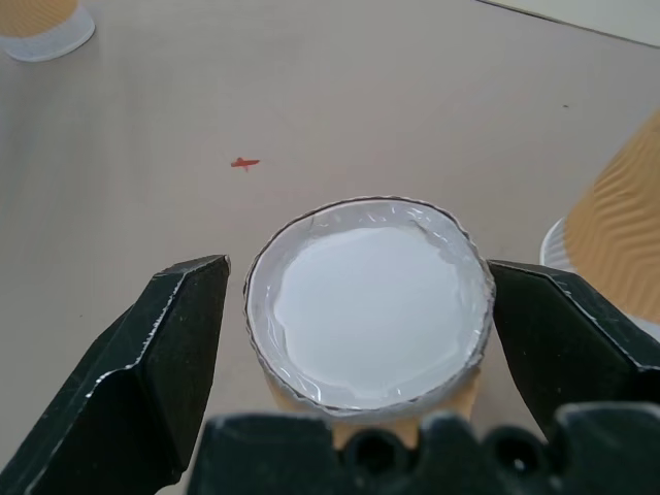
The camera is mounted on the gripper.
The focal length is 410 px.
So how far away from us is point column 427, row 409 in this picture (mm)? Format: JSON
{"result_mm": 77}
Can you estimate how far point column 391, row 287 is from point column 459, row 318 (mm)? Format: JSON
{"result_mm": 16}
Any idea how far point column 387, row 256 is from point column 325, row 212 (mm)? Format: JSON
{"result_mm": 19}
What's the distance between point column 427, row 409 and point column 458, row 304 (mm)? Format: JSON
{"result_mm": 21}
